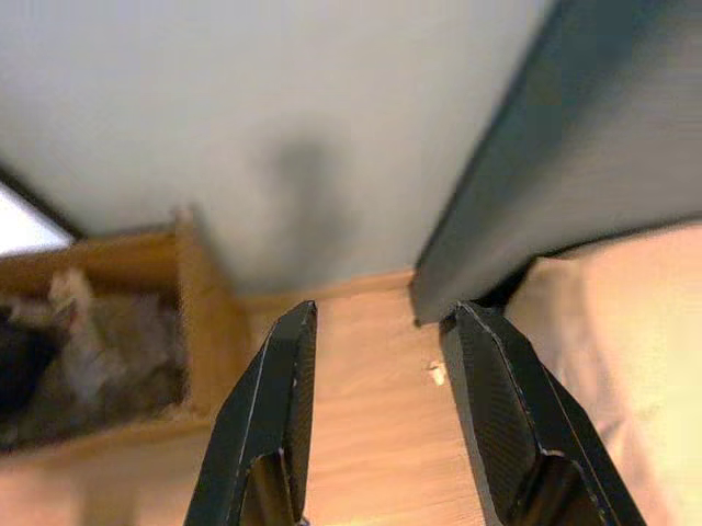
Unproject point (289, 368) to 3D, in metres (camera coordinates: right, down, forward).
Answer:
(-0.011, 0.020, 0.080)

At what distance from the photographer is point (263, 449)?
0.218 feet

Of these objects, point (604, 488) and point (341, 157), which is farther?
point (341, 157)

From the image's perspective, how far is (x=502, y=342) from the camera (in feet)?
0.285

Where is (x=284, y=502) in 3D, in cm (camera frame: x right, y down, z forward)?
(-1.0, 3.9, 7.0)

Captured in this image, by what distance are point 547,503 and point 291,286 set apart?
2.593ft

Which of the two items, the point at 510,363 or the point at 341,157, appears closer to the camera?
the point at 510,363

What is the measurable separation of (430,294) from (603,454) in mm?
692

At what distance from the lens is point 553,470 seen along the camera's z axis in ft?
0.224

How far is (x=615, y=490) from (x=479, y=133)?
45.9 cm

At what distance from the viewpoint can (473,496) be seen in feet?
2.454

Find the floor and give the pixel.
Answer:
[362,363]

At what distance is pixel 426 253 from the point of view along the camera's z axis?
0.780m

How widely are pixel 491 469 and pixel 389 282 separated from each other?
0.785 metres

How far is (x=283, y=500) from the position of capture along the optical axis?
0.230 feet

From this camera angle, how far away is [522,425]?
73 mm

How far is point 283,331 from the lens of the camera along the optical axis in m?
0.092

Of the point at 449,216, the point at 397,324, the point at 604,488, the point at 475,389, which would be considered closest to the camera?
the point at 604,488
